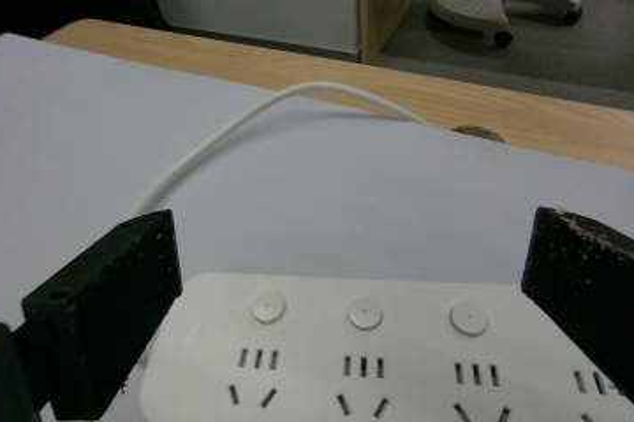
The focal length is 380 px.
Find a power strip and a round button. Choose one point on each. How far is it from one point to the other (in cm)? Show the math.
Power strip: pixel (296, 349), depth ≈ 15.6 cm
Round button: pixel (469, 320), depth ≈ 15.4 cm
Gap across the image ≈ 7.1 cm
Depth gap = 15.6 - 15.4 = 0.2 cm
Total distance = √(gap across the image² + depth gap²) = √(7.1² + 0.2²) = 7.1 cm
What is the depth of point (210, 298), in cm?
17.5
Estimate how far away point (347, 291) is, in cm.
17.0
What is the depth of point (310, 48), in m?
1.513
